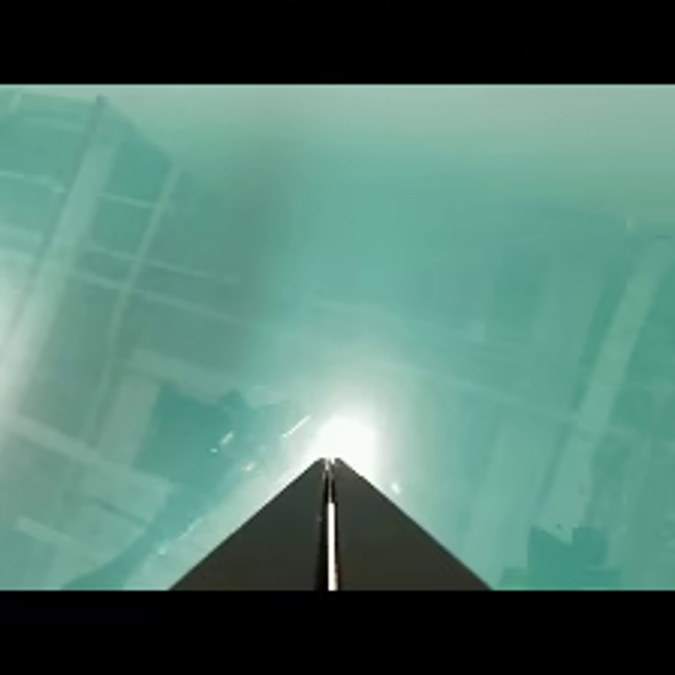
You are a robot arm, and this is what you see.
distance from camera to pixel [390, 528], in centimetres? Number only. 12.7
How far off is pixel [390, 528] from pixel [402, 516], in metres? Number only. 0.008
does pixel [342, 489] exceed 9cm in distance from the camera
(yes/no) Yes
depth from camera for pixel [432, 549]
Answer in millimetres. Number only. 119
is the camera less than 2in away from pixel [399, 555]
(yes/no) No
